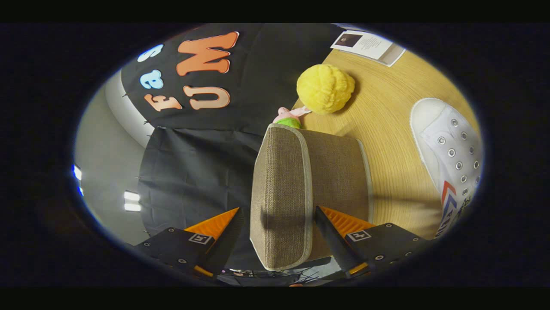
At what distance from the camera does the point at (270, 233) appear?
Answer: about 12.2 cm
From the camera, how far is the point at (164, 212)?
Answer: about 71.0 cm
How far away does the point at (261, 131) sit from the point where this was shot?
Answer: about 108.2 cm
In this picture, how far from the camera is the point at (208, 245)?
Answer: about 6.4 cm
What distance is the point at (368, 75) from the camera at?
Answer: about 17.7 cm
Estimate the distance between the camera and the point at (360, 71).
Answer: about 19.8 cm
Say the depth of the point at (219, 67).
Answer: about 50.2 cm
